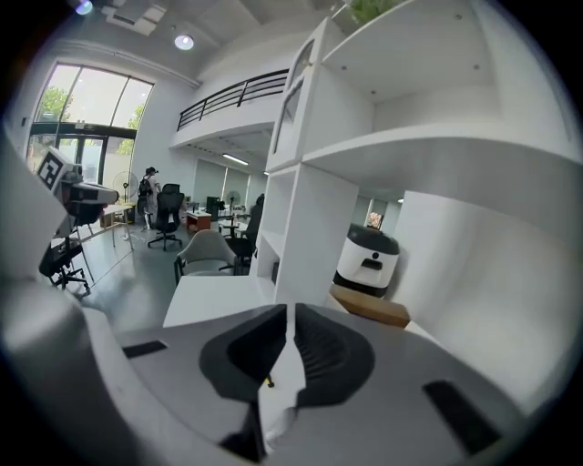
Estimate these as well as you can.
Give me the difference in range between the surface at <199, 182> and the surface at <202, 294>, the first being farther.
379.5 centimetres
How much distance separates the camera from the surface at <186, 165>?
377.0 centimetres
please estimate depth for the surface at <415, 229>
91.1 centimetres
Find the depth of the surface at <329, 131>.
30.4 centimetres
